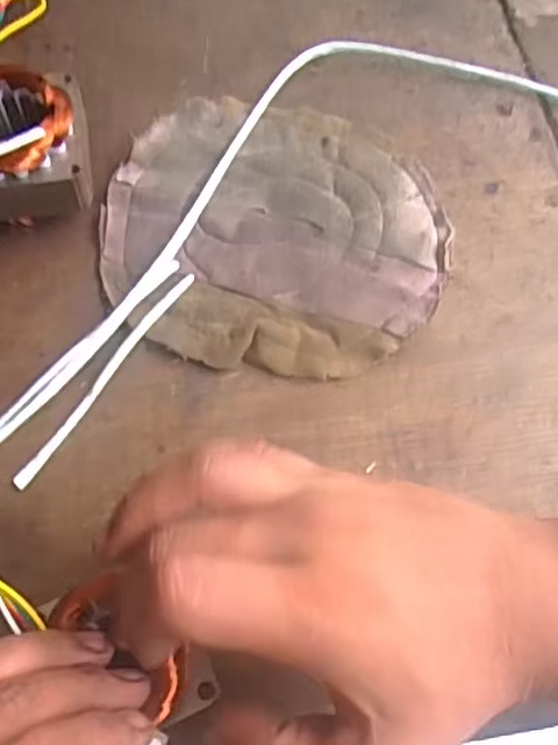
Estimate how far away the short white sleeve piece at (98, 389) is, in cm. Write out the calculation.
Edge pixels: (190, 273), (15, 489)
True span ≈ 13.5 cm
Span in pixels = √((190 - 15)² + (489 - 273)²) = 278 px
Focal length ≈ 720 px
Depth = focal length × true span / span in pixels = 720 × 13.5 / 278 = 35.0 cm
